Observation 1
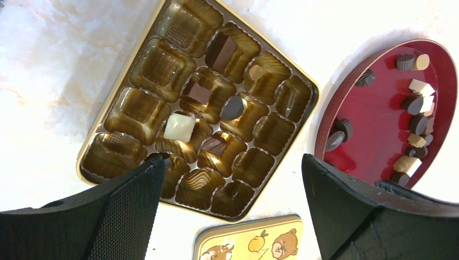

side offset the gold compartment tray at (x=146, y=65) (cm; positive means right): -8.3
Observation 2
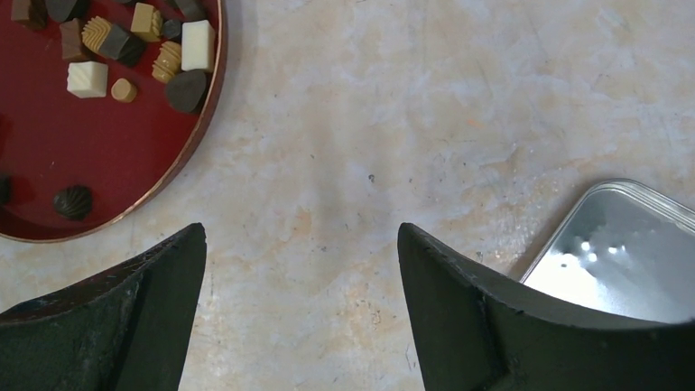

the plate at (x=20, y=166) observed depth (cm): 33.6
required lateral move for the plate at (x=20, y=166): left
